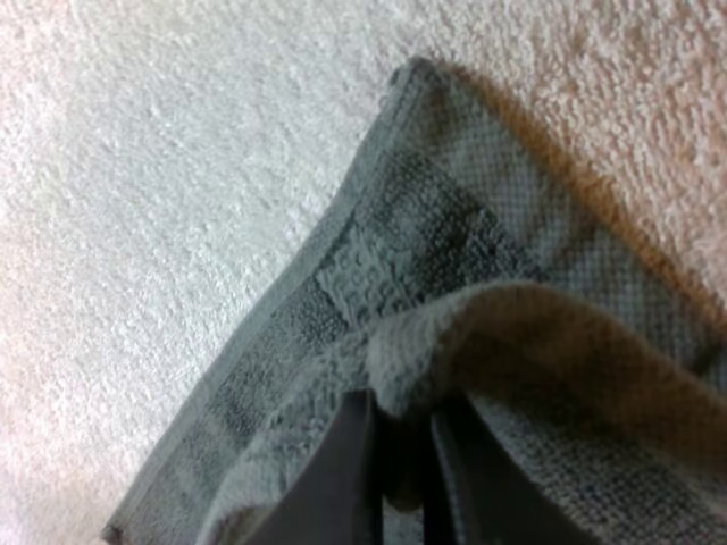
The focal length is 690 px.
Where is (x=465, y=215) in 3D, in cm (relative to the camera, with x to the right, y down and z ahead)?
(2.2, -1.6, 16.6)

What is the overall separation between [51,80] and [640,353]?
0.214 meters

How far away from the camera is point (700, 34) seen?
0.124 m

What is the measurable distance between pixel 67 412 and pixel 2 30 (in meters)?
0.166

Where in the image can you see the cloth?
(477,329)

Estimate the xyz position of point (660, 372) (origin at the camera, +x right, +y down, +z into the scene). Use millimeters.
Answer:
(60, 19, 146)

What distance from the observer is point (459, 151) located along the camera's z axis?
16.3 centimetres

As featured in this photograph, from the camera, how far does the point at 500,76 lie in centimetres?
14.8

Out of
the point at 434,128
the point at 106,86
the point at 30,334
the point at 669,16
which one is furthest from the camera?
the point at 30,334

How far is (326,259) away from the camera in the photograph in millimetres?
197

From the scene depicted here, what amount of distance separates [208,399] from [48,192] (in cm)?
10.4

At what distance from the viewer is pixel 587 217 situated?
147 millimetres

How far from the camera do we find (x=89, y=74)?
0.762 ft

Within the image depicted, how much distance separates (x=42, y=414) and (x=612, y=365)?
0.286 m

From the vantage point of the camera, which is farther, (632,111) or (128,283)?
(128,283)

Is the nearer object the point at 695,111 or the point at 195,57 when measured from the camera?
the point at 695,111

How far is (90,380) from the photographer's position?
0.978 feet

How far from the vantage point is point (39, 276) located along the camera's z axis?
296mm
